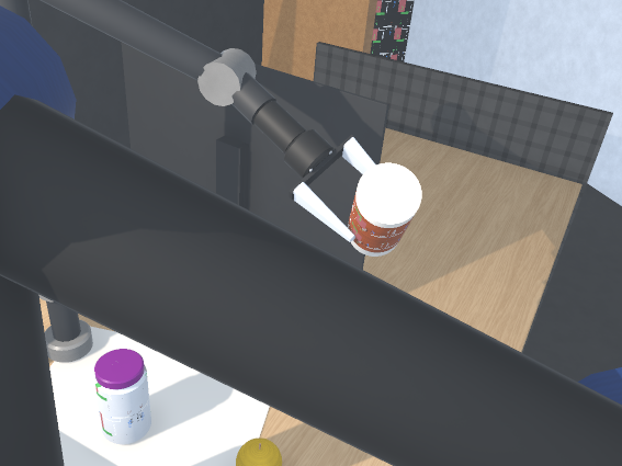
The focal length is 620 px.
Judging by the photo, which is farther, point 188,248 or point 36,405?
point 36,405

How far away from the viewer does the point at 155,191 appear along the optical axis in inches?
8.97

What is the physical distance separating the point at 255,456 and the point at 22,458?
21.68 inches

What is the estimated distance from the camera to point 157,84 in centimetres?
117.2

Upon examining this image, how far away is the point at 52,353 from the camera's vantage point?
100.4 cm

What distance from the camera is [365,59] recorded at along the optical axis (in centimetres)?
182.8

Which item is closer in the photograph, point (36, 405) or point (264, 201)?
point (36, 405)

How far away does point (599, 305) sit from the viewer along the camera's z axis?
239.6cm

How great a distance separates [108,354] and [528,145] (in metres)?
1.296

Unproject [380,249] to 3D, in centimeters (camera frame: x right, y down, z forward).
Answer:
(8.4, 2.0, 75.1)

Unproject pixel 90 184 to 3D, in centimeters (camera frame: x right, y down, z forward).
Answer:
(-7.9, -1.7, 22.0)

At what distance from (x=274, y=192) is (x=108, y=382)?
459 millimetres

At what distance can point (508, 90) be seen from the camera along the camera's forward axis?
5.486 feet

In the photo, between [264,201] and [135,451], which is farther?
[264,201]

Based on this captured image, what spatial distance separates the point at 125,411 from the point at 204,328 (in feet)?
2.293

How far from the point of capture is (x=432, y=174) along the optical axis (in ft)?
5.483

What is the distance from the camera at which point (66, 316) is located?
98.1cm
